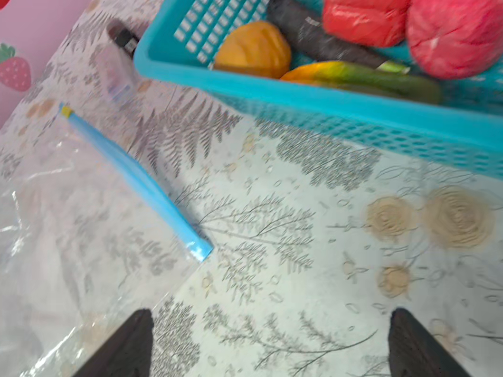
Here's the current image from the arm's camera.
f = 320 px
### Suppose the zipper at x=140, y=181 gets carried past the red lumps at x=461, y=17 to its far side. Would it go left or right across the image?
Right.

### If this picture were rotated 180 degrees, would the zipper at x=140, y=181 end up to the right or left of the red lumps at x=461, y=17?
Right.

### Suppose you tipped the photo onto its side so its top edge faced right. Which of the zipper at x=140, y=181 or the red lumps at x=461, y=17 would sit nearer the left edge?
The zipper.

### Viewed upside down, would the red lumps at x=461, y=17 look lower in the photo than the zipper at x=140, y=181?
Yes.

